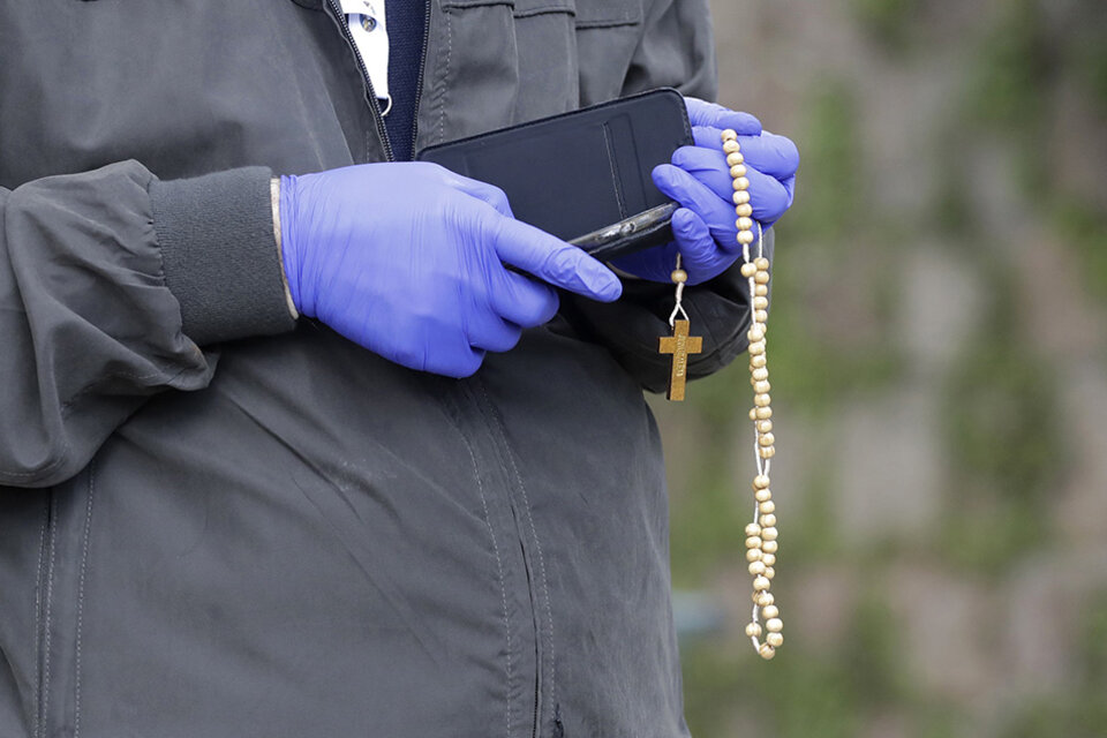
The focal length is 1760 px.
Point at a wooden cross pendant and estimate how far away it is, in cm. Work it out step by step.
Location: (679, 356)
Opposite edges: (675, 400), (684, 321)
Size in the image = sqrt((684 - 675)^2 + (400 - 321)^2) = 80 px
True size ≈ 4.4 cm
Distance = focal length * true size / size in the image = 1760 * 4.4 / 80 = 96.8 cm
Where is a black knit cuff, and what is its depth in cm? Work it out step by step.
Location: (221, 255)
Opposite edges: (201, 177), (242, 336)
Size in the image = sqrt((242 - 201)^2 + (336 - 177)^2) = 164 px
True size ≈ 7.9 cm
Distance = focal length * true size / size in the image = 1760 * 7.9 / 164 = 84.8 cm
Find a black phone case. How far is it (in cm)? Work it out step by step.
Location: (582, 168)
Opposite edges: (419, 159), (691, 143)
Size in the image = sqrt((691 - 419)^2 + (159 - 143)^2) = 272 px
True size ≈ 14.4 cm
Distance = focal length * true size / size in the image = 1760 * 14.4 / 272 = 93.2 cm
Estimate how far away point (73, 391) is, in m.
0.825
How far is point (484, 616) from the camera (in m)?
0.878
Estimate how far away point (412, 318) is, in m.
0.881
